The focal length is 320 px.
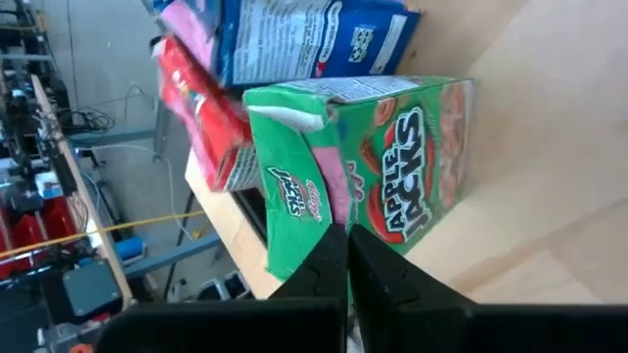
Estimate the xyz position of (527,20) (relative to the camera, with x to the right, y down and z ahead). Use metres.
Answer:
(0.099, -0.075, 0.147)

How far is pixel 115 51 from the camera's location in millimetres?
3260

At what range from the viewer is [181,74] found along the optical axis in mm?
153

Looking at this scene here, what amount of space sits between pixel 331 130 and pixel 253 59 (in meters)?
0.057

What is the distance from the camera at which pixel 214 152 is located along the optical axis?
148mm

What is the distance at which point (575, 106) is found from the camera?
14.3 cm

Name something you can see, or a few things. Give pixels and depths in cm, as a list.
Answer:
- pink-red box [196,98]: 14.8 cm
- blue cereal box [304,39]: 13.9 cm

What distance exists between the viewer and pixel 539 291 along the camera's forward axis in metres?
0.175

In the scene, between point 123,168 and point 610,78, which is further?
point 123,168

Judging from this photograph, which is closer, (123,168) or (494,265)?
(494,265)

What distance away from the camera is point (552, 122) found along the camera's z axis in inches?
5.91

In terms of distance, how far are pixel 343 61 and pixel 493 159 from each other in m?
0.097

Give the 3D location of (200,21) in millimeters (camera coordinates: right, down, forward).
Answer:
(-48, -65, 130)

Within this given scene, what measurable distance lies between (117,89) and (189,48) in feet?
13.591

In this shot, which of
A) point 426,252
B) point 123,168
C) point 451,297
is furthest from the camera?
point 123,168

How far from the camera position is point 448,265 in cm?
21.1

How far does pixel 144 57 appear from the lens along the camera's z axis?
2.739 meters

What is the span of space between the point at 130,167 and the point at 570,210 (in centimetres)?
417.9
